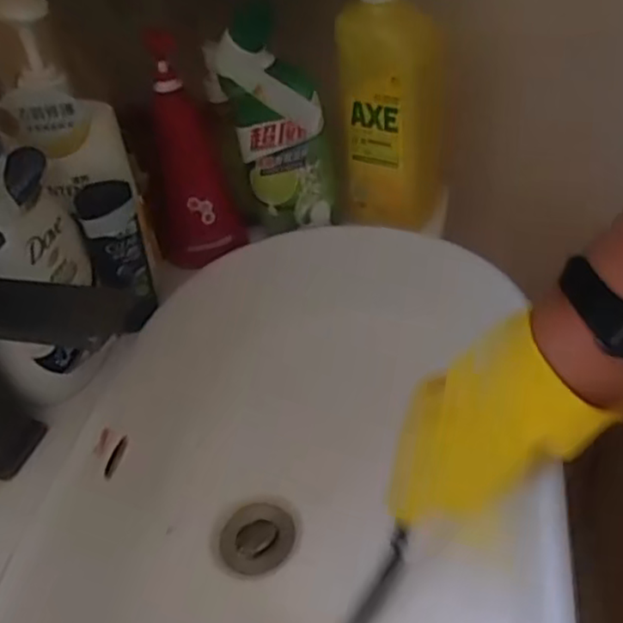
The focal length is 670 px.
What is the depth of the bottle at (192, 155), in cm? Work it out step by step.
Opposite edges: (147, 36), (229, 251)
Real span ≈ 20.9 cm
Span in pixels = √((229 - 147)² + (251 - 36)²) = 230 px
Distance from the camera = focal length · real span / span in pixels = 670 · 20.9 / 230 = 60.9 cm
